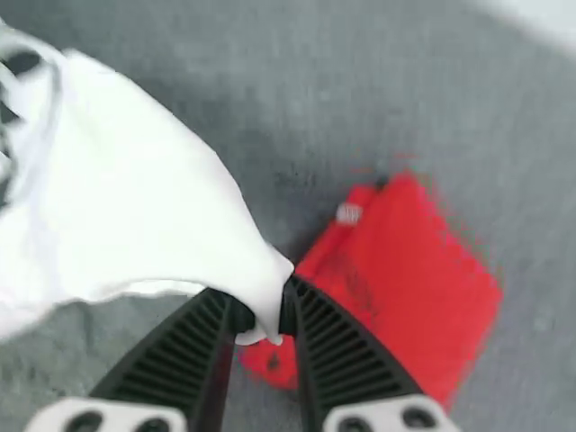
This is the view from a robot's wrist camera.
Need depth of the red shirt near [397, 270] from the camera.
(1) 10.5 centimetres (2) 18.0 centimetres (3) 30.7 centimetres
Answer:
3
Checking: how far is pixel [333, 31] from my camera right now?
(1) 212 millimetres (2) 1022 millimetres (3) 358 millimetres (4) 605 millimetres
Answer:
3
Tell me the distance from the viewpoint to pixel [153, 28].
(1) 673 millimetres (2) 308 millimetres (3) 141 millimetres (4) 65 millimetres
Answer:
2
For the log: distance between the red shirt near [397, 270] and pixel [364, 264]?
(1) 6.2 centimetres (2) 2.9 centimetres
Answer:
2
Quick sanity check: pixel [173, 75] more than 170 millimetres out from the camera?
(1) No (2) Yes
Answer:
2
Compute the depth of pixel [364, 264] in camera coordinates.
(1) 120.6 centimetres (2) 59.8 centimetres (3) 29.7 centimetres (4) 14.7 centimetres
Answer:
3
